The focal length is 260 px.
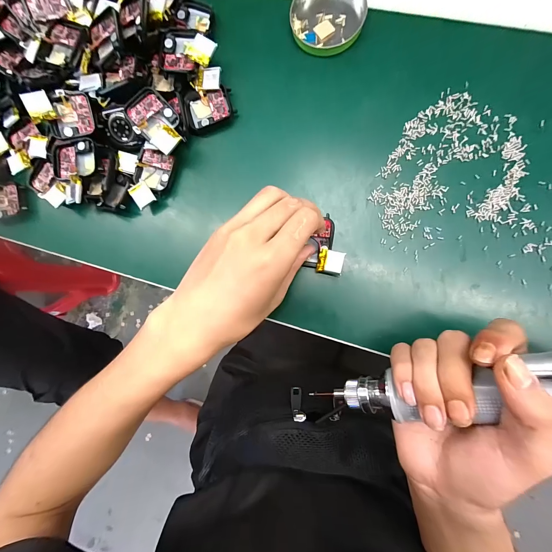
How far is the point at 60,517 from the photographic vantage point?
0.22 meters

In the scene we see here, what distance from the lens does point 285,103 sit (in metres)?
0.25

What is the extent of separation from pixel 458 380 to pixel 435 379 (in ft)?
0.04

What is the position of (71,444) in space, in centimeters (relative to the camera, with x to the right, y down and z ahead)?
(-15.5, 12.8, 19.9)

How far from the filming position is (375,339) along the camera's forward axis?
0.23 metres

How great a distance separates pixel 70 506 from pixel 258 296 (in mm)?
254

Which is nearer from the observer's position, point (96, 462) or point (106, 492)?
point (96, 462)

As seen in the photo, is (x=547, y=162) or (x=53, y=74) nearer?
(x=547, y=162)

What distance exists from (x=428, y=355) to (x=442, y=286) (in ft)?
0.27

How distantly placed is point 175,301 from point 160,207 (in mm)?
121

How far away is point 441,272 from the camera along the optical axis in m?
0.22

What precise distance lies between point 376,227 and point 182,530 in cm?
37.2

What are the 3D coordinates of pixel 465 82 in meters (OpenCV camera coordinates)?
(0.162, -0.166, 0.224)

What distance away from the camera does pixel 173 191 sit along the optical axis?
25.5cm

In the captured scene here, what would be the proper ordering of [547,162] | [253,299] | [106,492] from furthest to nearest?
[106,492], [547,162], [253,299]

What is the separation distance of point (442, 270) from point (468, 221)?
0.05 meters

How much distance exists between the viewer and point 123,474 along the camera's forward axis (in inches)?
42.32

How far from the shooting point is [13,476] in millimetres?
213

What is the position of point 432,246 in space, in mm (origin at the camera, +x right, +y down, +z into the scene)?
(134, -25, 224)

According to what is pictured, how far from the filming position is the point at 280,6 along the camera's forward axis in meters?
0.25

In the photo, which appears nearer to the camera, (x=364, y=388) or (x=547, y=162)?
(x=364, y=388)

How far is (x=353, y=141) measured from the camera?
23.8 centimetres

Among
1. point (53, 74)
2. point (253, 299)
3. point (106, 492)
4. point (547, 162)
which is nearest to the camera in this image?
point (253, 299)
